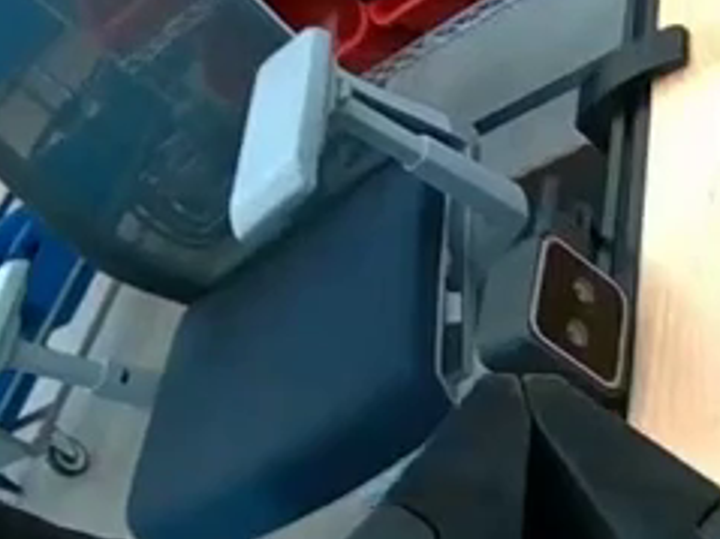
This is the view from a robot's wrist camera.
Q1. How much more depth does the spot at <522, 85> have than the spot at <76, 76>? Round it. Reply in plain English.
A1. Estimated 3 feet.

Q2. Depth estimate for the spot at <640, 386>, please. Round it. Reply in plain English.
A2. 1 foot.

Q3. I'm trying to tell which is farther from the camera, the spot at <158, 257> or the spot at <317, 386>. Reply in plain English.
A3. My answer is the spot at <158, 257>.

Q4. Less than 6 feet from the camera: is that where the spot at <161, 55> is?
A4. Yes

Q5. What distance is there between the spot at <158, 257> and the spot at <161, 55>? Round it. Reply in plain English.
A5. Somewhere around 1 foot.

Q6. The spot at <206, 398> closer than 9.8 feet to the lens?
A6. Yes

